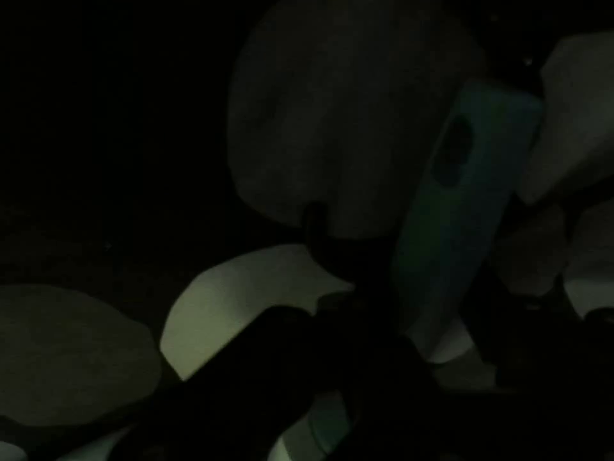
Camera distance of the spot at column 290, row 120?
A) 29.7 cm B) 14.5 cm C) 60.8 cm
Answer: B)
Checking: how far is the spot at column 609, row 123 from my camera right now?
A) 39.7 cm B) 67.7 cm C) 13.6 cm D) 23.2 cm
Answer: C)
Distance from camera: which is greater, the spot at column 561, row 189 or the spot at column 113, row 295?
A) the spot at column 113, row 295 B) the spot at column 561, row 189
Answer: A)
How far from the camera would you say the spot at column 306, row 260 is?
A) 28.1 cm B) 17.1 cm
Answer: B)
